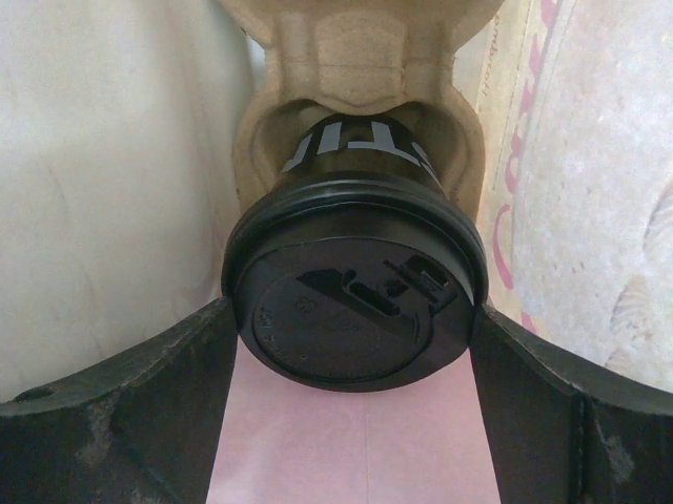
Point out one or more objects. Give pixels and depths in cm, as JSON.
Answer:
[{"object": "brown pulp carrier", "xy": [364, 54], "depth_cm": 17.4}, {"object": "takeout coffee cup", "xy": [353, 305], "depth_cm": 13.5}]

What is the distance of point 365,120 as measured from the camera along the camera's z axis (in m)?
0.185

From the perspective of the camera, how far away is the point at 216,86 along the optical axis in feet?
0.674

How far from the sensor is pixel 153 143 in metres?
0.196

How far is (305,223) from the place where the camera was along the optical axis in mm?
130

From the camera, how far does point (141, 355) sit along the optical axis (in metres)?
0.099

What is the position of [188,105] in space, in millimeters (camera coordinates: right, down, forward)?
(-64, -63, 201)

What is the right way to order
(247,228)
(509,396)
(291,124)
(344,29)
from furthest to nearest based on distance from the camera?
(291,124), (344,29), (247,228), (509,396)

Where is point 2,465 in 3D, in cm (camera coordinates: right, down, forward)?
(-3.9, 2.5, 5.5)

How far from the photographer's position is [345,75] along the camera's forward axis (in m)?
0.180

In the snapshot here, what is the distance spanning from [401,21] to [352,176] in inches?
2.88

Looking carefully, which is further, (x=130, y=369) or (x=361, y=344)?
(x=361, y=344)

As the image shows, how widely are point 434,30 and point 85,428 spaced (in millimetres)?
165

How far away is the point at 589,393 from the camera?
7.3 centimetres

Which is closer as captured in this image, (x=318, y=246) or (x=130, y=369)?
(x=130, y=369)

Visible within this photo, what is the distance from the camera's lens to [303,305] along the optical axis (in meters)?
0.136

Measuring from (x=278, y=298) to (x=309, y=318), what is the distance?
0.038ft
